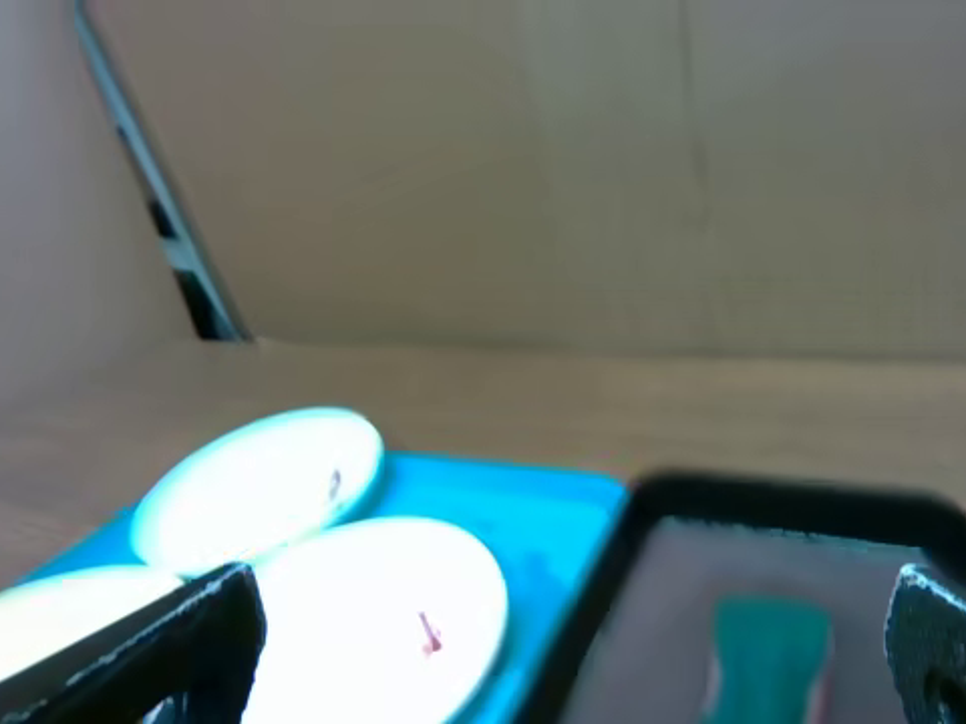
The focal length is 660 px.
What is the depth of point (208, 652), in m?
0.081
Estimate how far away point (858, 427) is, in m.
0.497
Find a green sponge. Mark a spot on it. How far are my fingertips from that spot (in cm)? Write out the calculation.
Where the fingertips would meet: pixel (570, 599), depth ~ 9.5 cm
Green sponge: pixel (771, 630), depth ~ 30.2 cm
Forward = object depth - fingertip depth = 30.2 - 9.5 = 20.7 cm
Right of the fingertips ~ 9.3 cm
Down from the fingertips ~ 9.1 cm
Distance = sqrt(forward**2 + right**2 + down**2) = sqrt(20.7**2 + 9.3**2 + 9.1**2) = 24.4 cm
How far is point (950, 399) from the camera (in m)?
0.511
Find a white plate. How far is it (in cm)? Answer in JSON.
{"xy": [266, 485], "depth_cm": 54.0}
